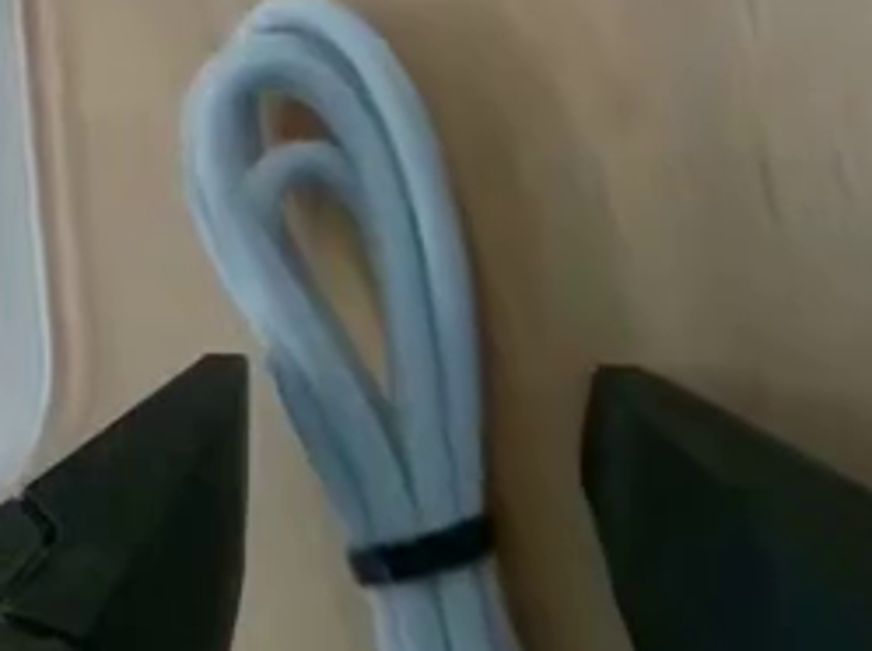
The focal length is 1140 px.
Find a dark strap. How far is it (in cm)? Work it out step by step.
Position in the image: (446, 551)
Opposite edges: (356, 574), (491, 537)
Span in the image = sqrt((491 - 356)^2 + (574 - 537)^2) = 140 px
Physical span ≈ 1.2 cm
Depth = focal length * physical span / span in the image = 1140 * 1.2 / 140 = 9.8 cm
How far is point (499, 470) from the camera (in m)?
0.11
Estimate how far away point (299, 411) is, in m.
0.11
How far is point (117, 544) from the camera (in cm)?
6.8
